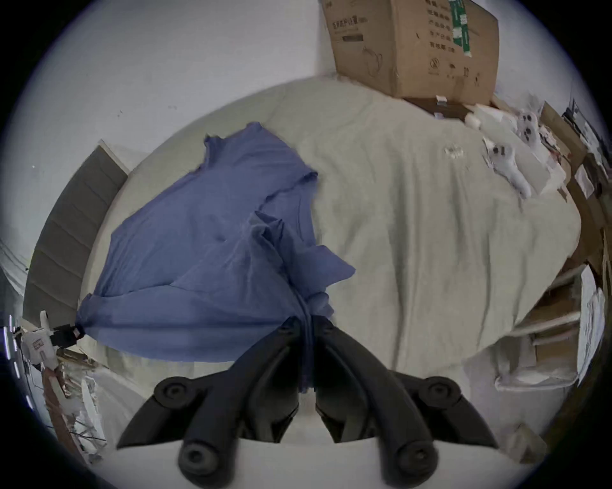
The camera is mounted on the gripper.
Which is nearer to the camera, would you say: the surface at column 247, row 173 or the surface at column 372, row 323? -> The surface at column 372, row 323 is closer.
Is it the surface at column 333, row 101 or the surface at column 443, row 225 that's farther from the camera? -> The surface at column 333, row 101 is more distant.
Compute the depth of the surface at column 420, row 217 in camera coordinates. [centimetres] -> It's 18.8 centimeters away.
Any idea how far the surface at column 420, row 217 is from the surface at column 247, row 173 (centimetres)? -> 28.5 centimeters or so.
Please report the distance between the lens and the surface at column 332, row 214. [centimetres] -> Its depth is about 21.8 centimeters.
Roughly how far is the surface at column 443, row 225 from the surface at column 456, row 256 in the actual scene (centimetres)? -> About 4.2 centimeters.
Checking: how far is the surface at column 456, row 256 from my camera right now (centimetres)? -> It's 15.6 centimeters away.
